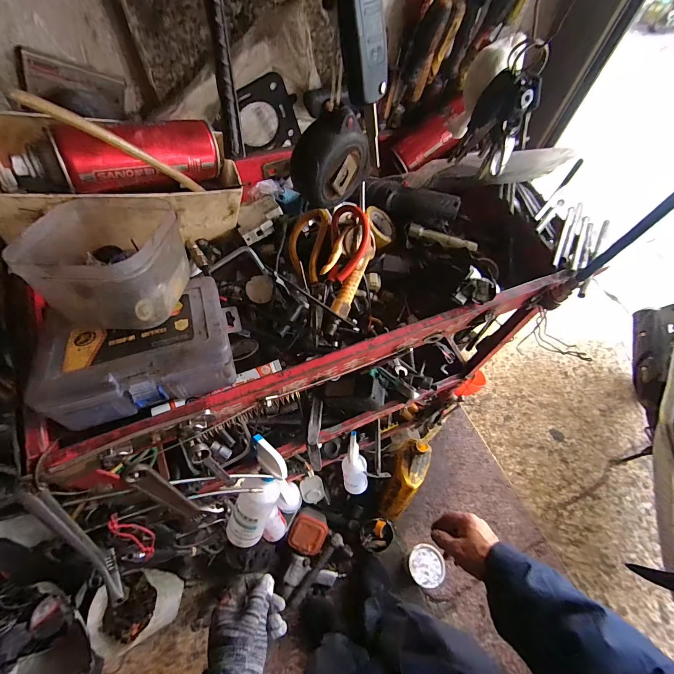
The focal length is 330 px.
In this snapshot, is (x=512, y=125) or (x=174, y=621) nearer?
(x=512, y=125)

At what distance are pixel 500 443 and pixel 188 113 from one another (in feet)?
5.266

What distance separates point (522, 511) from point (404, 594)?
1.886 ft

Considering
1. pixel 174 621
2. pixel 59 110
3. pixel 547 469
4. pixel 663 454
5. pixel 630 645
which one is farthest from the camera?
pixel 547 469

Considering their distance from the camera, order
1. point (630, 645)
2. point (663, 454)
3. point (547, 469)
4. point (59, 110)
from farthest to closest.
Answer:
point (547, 469) → point (663, 454) → point (630, 645) → point (59, 110)

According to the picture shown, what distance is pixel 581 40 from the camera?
1.650 feet

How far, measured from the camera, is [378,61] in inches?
8.50

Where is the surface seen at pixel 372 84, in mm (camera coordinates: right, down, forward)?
(23, -166, 220)

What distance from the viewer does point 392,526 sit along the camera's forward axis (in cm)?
125.5

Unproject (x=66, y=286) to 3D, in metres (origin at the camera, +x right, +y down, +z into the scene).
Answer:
(-0.217, -0.041, 0.267)

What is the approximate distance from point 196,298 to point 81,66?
0.945 feet

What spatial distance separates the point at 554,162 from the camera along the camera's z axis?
0.453 metres

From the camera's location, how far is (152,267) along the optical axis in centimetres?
28.4

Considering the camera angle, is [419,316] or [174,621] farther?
[174,621]

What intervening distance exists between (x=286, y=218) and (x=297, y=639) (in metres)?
1.278

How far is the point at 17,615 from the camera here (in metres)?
0.970

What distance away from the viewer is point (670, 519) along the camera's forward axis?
3.690ft

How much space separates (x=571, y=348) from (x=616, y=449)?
519mm

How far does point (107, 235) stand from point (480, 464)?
1.513 m

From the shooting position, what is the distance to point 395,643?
39.3cm

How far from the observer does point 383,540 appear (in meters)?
1.194

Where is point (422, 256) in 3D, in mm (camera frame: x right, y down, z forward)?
(126, -118, 490)

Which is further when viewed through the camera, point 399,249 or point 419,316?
point 399,249
